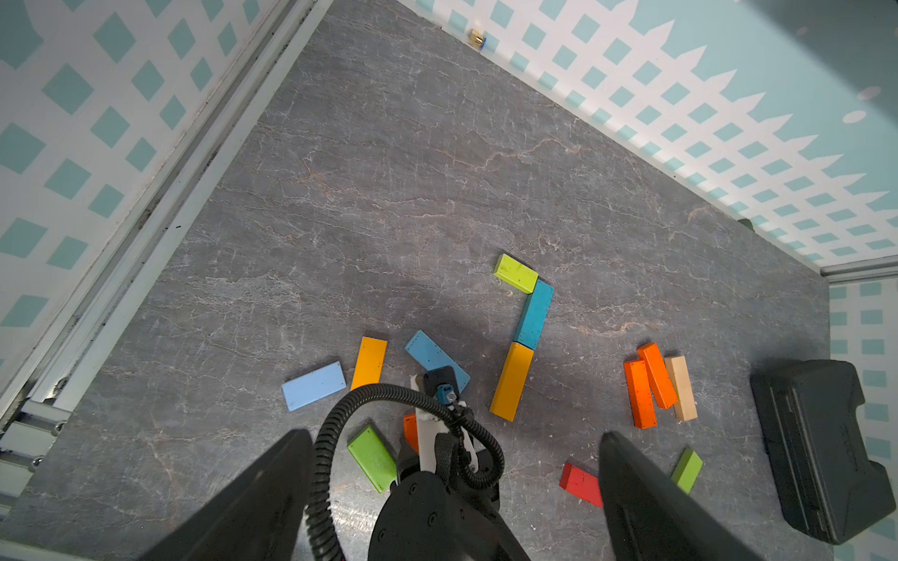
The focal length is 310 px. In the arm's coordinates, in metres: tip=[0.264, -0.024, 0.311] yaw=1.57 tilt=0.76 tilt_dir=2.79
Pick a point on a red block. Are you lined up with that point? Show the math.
Red block: pixel (581, 485)
Where the gripper would land if lowered vertically: (375, 377)
Offset right in the image ≈ 0.271 m
Offset up in the image ≈ -0.133 m
Image right, in the arm's axes = (cos(yaw), sin(yaw)) = (cos(1.57), sin(1.57)) = (0.001, 1.000)
Image up, in the arm's axes = (-sin(yaw), cos(yaw)) = (-1.000, 0.001)
Move = offset right × image right + offset up × image up = 0.271 × (0.001, 1.000) + (-0.133) × (-1.000, 0.001) = (0.133, 0.271) m
New position = tip + move = (0.264, -0.024) + (0.133, 0.271) = (0.397, 0.247) m
Length of the move = √(0.133² + 0.271²) = 0.302 m
Lined up (within 0.02 m)? 0.302 ≥ 0.02, so no
